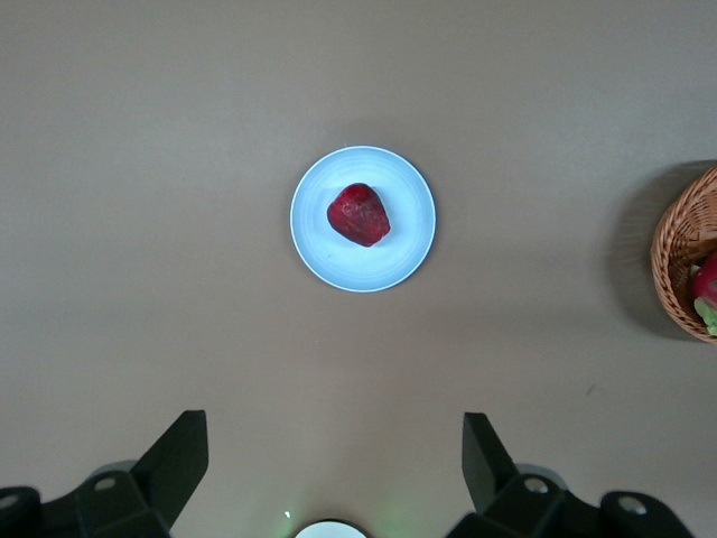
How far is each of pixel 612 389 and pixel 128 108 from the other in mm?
809

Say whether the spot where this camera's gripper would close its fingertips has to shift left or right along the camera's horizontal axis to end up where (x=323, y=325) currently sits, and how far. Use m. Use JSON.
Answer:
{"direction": "left", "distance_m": 0.048}

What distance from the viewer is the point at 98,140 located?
24.39 inches

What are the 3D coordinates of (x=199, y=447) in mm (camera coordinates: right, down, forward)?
(-55, 59, 147)

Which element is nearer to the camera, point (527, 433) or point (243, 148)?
point (243, 148)

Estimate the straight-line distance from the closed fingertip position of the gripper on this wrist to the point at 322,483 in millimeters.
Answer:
602

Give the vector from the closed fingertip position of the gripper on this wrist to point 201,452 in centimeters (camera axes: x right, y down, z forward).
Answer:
(-4.5, -0.1, -1.6)

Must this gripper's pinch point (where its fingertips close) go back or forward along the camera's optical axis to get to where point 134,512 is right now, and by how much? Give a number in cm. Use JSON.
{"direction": "back", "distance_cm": 7.3}

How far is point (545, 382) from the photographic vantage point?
641mm

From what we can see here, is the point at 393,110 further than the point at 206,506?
No

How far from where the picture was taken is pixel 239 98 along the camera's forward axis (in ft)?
1.955

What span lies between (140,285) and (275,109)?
331mm

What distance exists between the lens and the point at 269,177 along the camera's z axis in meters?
0.613

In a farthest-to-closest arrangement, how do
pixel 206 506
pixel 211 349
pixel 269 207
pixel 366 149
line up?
1. pixel 206 506
2. pixel 211 349
3. pixel 269 207
4. pixel 366 149

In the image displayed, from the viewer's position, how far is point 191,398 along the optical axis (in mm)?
685

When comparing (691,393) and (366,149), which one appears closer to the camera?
(366,149)

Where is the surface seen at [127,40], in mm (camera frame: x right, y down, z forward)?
(-323, -321, 592)

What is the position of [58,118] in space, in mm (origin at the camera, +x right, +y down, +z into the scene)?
(-435, -223, 618)

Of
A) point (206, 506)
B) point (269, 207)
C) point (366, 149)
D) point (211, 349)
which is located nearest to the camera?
point (366, 149)

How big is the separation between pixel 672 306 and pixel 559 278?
0.450 ft

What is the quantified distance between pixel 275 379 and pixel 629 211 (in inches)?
22.15

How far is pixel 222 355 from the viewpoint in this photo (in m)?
0.668

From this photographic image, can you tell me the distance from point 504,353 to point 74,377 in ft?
2.218

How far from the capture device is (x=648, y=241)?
0.594m

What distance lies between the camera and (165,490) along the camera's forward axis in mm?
120

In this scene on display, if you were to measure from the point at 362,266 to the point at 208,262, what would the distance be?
0.228m

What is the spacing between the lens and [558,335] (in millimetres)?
627
